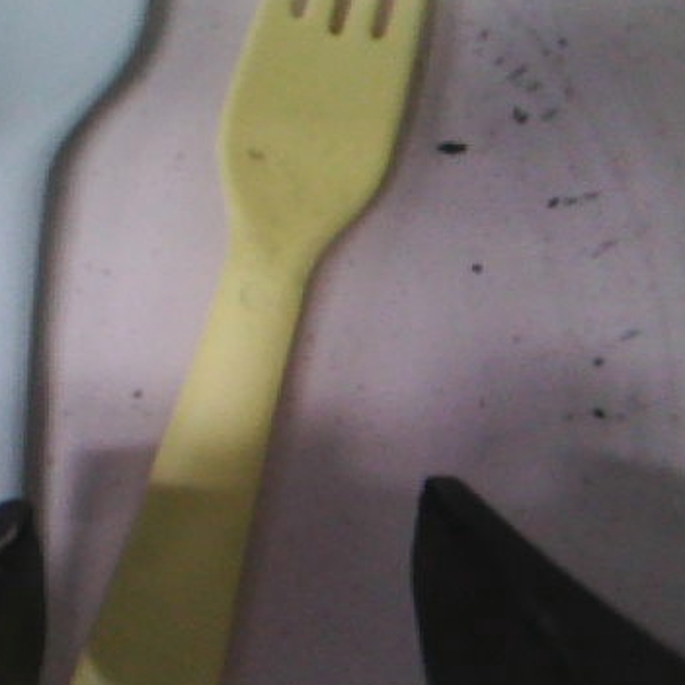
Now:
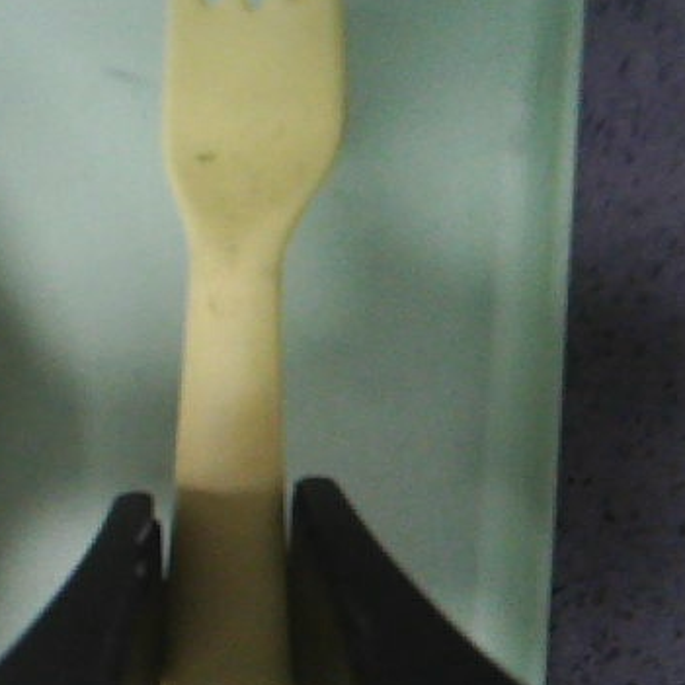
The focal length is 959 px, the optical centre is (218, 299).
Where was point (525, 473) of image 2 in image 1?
out of view
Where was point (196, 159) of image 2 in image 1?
moved
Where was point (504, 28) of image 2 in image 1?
out of view
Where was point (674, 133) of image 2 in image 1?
out of view
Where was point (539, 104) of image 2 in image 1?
out of view
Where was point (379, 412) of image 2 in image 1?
out of view
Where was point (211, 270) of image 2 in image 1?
moved
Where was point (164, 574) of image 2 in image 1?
on the gripper
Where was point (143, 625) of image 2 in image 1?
on the gripper
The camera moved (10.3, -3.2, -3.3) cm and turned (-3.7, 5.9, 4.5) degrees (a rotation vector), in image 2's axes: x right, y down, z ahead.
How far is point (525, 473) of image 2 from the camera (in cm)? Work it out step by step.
Same point in image 1: out of view, so can't triangulate
Estimated depth ≈ 17.8 cm
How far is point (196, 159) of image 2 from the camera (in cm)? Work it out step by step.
Same point in image 1: it moved, so can't triangulate
Estimated depth ≈ 12.4 cm
